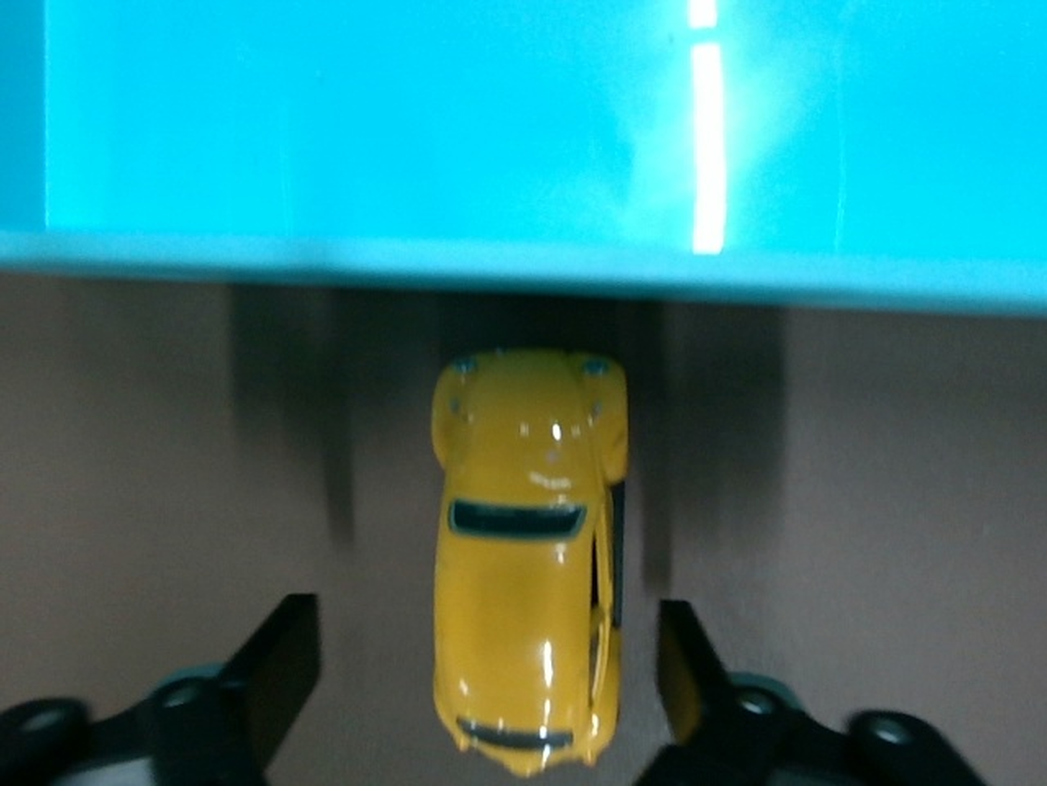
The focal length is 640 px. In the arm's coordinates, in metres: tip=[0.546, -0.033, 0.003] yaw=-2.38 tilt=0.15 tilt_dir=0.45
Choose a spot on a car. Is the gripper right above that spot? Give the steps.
Car: pixel (527, 559)
Going straight down, the gripper lands at: (488, 639)
Offset right in the picture ≈ 0.014 m
Offset up in the picture ≈ 0.028 m
Picture right, in the arm's axes = (cos(yaw), sin(yaw)) = (cos(-2.38), sin(-2.38)) = (-0.724, -0.690)
Picture up, in the arm's axes = (-sin(yaw), cos(yaw)) = (0.690, -0.724)
Move = offset right · picture right + offset up · picture up = 0.014 · (-0.724, -0.690) + 0.028 · (0.690, -0.724) = (0.009, -0.030) m
Goal = tip + move = (0.546, -0.033) + (0.009, -0.030) = (0.555, -0.063) m
Length of the move = √(0.009² + (-0.030)²) = 0.031 m
Lined up (within 0.02 m)? 0.031 ≥ 0.02, so no
